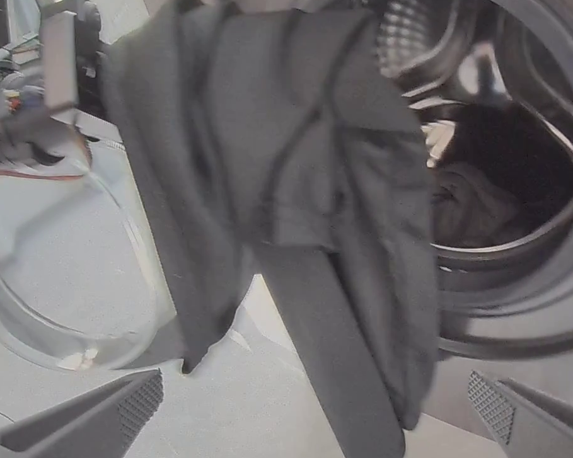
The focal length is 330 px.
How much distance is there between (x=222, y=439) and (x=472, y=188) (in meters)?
0.621

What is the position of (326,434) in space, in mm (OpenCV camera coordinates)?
(65, 363, 524)

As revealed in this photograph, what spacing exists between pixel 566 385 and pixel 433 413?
264 millimetres

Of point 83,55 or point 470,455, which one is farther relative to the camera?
point 470,455

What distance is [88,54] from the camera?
0.507ft

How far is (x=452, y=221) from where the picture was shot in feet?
1.200

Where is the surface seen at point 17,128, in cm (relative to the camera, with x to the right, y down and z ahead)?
(-15.3, -5.4, 15.1)

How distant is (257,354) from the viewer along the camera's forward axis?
738 millimetres

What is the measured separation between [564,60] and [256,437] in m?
0.681

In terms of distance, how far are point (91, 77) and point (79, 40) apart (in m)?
0.022

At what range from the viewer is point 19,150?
0.160 meters

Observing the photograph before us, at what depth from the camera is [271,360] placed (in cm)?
71.1

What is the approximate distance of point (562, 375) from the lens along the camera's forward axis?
23.8cm

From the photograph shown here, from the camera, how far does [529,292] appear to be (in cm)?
22.7

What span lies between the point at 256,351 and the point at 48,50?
0.719 m

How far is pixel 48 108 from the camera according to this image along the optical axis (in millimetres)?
144

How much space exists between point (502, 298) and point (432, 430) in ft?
1.112

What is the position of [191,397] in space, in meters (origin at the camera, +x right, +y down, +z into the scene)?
(-0.217, 0.383, 0.692)

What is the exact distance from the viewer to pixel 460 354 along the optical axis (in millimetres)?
328
